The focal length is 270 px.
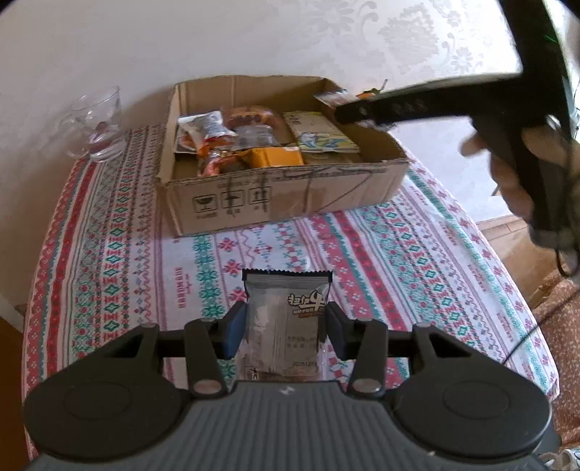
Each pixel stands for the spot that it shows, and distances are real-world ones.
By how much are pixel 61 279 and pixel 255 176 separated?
0.730 ft

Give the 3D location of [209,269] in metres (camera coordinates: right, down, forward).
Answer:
(-0.067, 0.024, 0.232)

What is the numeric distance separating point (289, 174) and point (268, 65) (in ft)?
0.878

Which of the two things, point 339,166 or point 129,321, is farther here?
point 339,166

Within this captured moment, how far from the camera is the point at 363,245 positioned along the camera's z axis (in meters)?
0.268

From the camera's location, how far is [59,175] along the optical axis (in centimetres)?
35.8

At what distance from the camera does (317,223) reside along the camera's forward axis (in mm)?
282

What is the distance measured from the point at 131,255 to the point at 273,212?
0.148 meters

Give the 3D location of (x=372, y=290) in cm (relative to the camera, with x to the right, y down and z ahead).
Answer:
(8.1, 4.5, 23.5)

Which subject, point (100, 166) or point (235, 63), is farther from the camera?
point (235, 63)

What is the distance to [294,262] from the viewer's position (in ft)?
0.811

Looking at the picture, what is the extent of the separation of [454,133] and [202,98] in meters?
0.639

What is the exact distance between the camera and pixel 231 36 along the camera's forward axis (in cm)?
30.8

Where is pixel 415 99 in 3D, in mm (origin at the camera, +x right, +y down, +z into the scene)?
(65, -70, 107)

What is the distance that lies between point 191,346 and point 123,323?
16.0 centimetres

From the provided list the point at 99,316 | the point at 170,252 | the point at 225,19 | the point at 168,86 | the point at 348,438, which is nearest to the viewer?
the point at 348,438

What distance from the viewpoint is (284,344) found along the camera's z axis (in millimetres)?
127

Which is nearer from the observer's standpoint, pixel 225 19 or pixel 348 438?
pixel 348 438

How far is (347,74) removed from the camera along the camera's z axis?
408mm

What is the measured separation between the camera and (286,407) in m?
0.053

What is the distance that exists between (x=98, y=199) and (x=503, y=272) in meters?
0.530

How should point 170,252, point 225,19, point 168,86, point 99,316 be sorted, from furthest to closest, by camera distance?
1. point 168,86
2. point 225,19
3. point 170,252
4. point 99,316

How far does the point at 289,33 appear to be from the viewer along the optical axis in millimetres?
326
